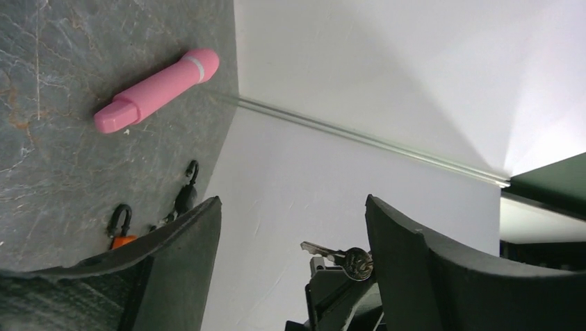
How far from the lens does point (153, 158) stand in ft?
1.41

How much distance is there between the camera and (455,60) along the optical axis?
0.60 meters

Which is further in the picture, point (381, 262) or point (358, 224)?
point (358, 224)

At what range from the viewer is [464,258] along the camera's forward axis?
73mm

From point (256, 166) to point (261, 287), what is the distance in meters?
0.34

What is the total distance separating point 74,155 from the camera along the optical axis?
0.26 meters

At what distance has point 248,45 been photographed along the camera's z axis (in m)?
0.72

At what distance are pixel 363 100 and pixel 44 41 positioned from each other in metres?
0.71

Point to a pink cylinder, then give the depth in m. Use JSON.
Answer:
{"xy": [158, 89], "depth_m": 0.320}

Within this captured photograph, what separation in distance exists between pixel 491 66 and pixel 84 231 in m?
0.73

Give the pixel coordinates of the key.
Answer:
(338, 256)

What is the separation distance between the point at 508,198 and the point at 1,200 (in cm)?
147.8

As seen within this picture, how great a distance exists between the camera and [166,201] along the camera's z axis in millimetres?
530

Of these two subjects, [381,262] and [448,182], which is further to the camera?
[448,182]

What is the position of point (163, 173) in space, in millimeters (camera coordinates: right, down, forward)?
(-206, 12, 478)

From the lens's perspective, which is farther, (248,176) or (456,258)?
(248,176)

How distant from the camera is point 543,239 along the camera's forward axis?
1.62m

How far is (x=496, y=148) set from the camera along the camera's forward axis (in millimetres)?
860

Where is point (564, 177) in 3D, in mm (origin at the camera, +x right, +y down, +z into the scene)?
(922, 40, 999)
